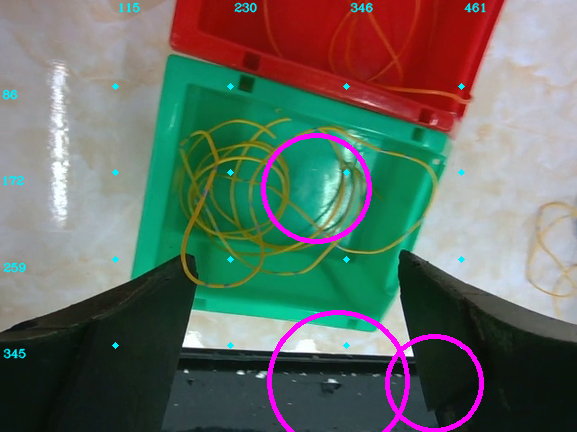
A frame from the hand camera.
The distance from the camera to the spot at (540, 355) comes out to 60 millimetres.
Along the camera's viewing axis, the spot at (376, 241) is 258 millimetres out.
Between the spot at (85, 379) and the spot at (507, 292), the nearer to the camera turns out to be the spot at (85, 379).
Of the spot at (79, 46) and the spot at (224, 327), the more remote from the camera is the spot at (224, 327).
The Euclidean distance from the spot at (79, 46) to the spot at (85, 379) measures 207 millimetres.
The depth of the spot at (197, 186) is 236 millimetres.
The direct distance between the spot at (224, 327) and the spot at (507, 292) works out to 260 millimetres.
